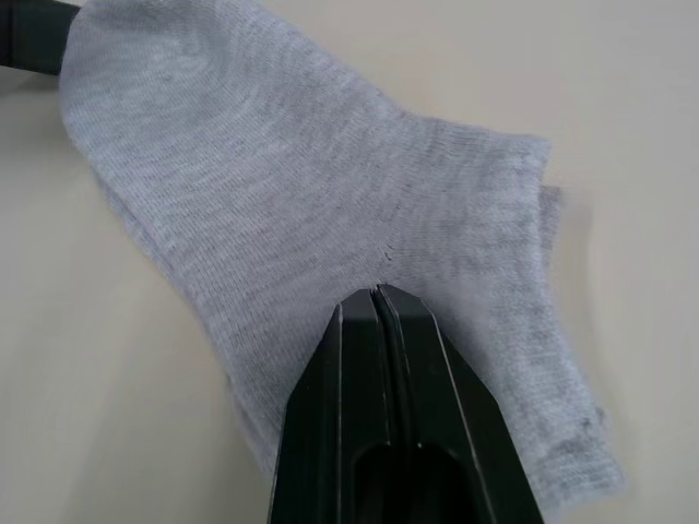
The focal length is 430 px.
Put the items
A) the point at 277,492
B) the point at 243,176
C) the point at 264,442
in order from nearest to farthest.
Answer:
the point at 277,492 < the point at 264,442 < the point at 243,176

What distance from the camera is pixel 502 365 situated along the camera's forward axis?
7.6 centimetres

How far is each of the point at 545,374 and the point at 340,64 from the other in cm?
9.6

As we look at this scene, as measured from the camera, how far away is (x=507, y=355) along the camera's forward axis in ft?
0.252

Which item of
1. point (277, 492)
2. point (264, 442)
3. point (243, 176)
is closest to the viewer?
point (277, 492)

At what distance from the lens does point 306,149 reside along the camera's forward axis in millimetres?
116

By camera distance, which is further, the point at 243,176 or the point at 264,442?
the point at 243,176

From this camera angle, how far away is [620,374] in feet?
0.279

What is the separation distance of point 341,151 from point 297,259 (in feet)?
0.104

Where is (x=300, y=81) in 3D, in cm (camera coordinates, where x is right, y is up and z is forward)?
(-1.4, 5.1, 12.2)

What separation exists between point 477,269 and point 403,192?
28mm

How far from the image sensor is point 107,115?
5.18 inches

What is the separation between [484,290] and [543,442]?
28mm

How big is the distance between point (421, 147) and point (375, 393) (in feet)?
0.213

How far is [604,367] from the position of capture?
8.6 centimetres

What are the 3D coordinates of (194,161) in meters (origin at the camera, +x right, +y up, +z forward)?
(-0.044, 0.028, 0.121)

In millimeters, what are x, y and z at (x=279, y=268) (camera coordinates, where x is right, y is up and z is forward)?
(-17, -2, 101)

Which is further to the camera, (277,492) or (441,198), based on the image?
(441,198)

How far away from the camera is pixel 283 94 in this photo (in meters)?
0.125

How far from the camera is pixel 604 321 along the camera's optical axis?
0.091m

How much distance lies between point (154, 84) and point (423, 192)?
95 mm

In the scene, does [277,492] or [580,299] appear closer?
[277,492]

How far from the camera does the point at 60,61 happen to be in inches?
5.39
